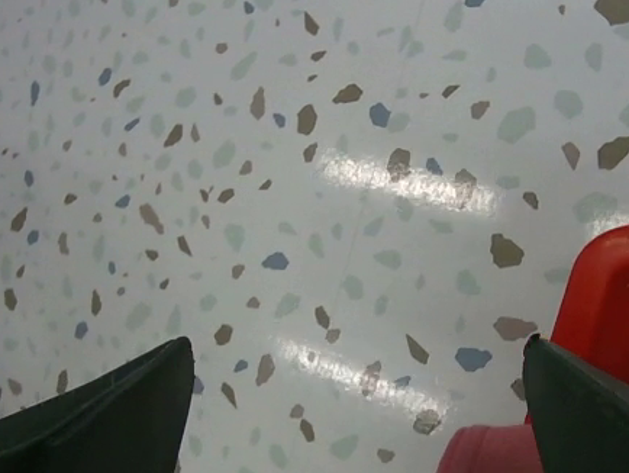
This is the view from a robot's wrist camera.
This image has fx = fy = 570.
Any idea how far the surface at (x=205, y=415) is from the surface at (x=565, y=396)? The distance is about 29.7 cm.
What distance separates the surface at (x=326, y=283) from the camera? Depth: 33.4 cm.
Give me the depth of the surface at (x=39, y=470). It's 8.0 cm away.
